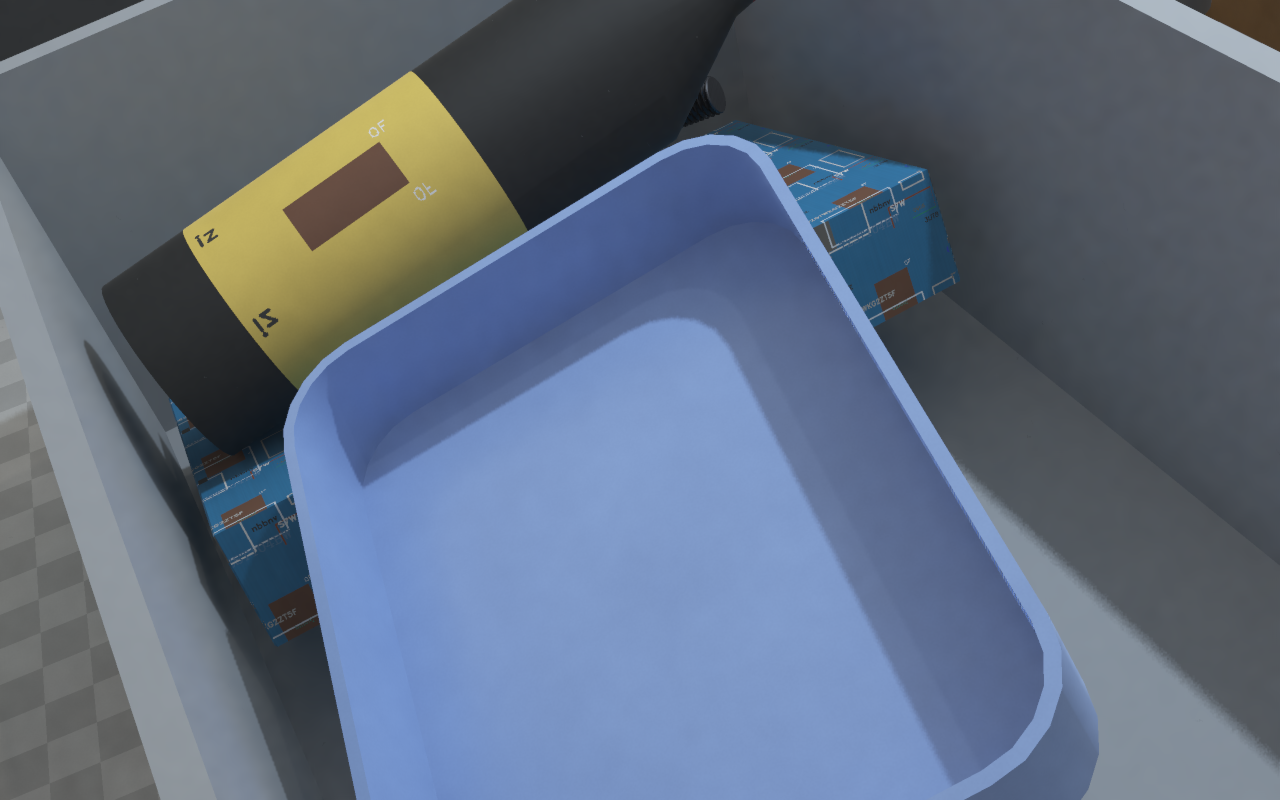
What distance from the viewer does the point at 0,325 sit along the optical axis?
923 millimetres

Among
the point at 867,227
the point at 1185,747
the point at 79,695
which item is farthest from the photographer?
the point at 79,695

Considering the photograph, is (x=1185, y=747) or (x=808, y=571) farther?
(x=1185, y=747)

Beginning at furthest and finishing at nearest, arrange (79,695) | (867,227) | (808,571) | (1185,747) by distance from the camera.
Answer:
(79,695) > (867,227) > (1185,747) > (808,571)

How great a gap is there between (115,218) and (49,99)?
0.225ft

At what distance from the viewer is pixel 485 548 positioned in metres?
0.54

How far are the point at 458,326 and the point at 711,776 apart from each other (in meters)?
0.20

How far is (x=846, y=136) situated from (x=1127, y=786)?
14.40 inches

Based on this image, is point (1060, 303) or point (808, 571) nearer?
point (808, 571)

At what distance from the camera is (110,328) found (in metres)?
0.76

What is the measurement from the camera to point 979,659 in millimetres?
436

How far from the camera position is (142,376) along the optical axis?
78.5 cm

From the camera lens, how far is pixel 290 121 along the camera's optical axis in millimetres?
746

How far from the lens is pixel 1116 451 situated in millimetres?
664

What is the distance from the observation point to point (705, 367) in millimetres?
538

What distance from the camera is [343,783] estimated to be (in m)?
0.62

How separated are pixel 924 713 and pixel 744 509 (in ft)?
0.32

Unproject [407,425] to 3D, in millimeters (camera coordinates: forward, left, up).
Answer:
(587, 91, -10)

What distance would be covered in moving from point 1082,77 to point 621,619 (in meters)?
0.27

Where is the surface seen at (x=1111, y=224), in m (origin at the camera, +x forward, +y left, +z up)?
(0.597, -0.187, 0.070)

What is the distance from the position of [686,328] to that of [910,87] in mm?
211

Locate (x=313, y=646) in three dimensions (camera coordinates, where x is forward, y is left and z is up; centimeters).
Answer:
(67.9, 14.7, -11.1)

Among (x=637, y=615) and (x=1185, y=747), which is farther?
(x=1185, y=747)
